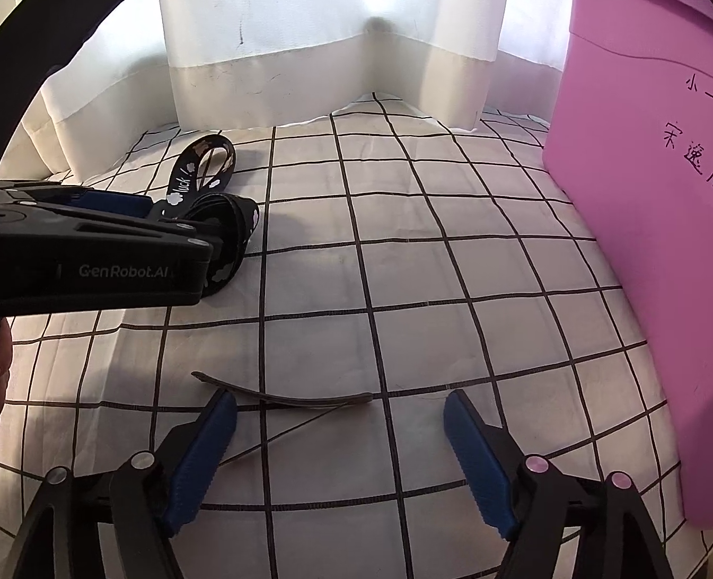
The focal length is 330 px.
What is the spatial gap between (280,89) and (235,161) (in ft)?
0.219

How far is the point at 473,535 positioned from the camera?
0.087 metres

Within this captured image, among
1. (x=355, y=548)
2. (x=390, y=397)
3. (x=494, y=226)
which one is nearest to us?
(x=355, y=548)

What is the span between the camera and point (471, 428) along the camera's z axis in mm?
89

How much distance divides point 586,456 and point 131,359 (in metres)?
0.208

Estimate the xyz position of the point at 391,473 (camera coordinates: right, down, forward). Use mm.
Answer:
(13, 64, 102)

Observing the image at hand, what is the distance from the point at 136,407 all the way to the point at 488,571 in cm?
15.4

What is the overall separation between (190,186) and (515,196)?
21.3 centimetres

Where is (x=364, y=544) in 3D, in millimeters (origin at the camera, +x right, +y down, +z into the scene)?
(4, 86, 86)

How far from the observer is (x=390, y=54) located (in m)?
0.244

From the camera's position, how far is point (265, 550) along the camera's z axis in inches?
3.24

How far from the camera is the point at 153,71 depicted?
0.685 feet

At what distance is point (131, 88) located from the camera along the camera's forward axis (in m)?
0.209

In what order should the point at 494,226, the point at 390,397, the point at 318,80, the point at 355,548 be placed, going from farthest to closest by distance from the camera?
1. the point at 318,80
2. the point at 494,226
3. the point at 390,397
4. the point at 355,548

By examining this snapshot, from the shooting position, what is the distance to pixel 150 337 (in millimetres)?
127

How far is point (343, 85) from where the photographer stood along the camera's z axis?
0.245 metres

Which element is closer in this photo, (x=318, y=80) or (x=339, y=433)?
(x=339, y=433)

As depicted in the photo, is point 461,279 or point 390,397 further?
point 461,279

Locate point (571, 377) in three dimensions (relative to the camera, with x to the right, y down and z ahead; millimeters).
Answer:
(100, 38, 124)

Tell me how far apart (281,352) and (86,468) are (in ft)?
0.346

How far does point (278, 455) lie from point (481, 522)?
0.080 meters

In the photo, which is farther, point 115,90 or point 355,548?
point 115,90

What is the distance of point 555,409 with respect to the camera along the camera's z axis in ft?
0.379
